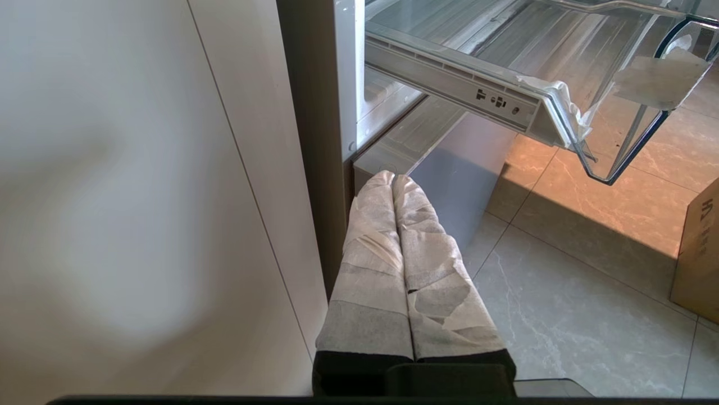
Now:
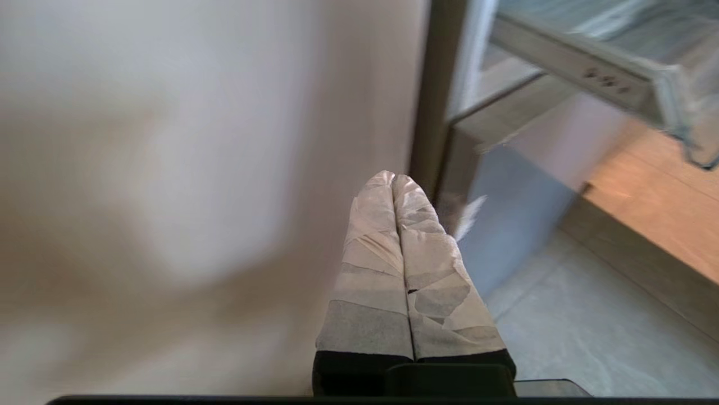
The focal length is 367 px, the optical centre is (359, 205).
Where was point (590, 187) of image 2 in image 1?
[507, 166]
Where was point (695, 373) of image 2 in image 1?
[624, 323]
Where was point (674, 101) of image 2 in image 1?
[563, 119]
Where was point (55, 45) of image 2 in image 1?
out of view
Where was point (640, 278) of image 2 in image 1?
[566, 246]
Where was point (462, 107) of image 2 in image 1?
[356, 143]
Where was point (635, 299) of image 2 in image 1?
[564, 267]
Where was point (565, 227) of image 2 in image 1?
[493, 211]
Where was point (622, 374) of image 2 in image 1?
[567, 342]
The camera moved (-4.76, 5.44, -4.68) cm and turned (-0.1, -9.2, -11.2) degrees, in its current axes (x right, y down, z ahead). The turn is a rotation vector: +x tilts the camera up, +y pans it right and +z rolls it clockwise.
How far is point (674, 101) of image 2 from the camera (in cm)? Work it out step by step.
In image 1: (563, 119)
Lens distortion: small
With the camera's turn undone = (563, 119) rotated by (0.1, 9.2, 11.2) degrees = (663, 161)
Parallax in y = 161 - 101 = 60 px
Pixels from centre = 161 - 205 = -44 px
Depth = (focal length × move down - pixels from centre × move ahead) / parallax = (367 × 5.44 - (-44) × (-4.68)) / 60 = (1996.48 - 205.92) / 60 = 1790.56 / 60 = 29.8 cm
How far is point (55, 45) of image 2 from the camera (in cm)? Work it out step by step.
In image 1: out of view, so can't triangulate
Depth by eye ≈ 16.6 cm
